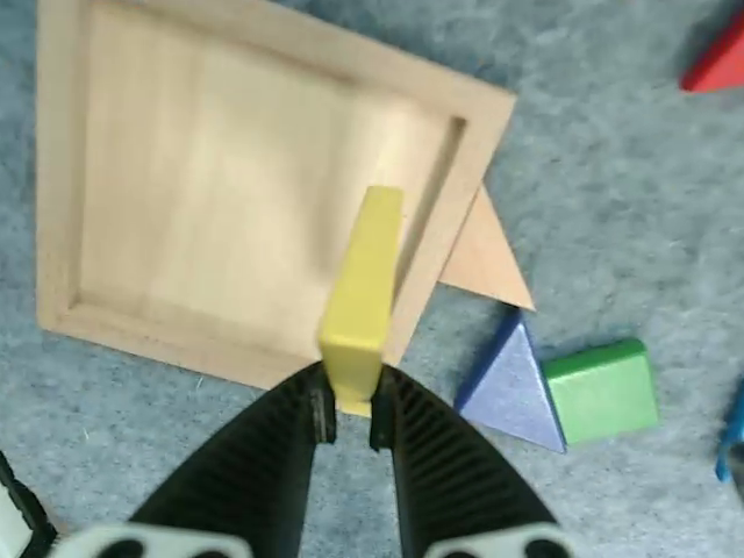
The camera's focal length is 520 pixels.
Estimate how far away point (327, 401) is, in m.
0.110
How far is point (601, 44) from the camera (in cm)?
14.0
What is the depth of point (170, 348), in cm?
18.6
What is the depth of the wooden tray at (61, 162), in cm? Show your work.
Physical size ≈ 13.0 cm
Edge pixels: (36, 194), (480, 194)
Size in pixels = 480 − 36 = 444 px
Distance from the camera = focal length × physical size ÷ size in pixels = 520 × 13.0 ÷ 444 = 15.2 cm
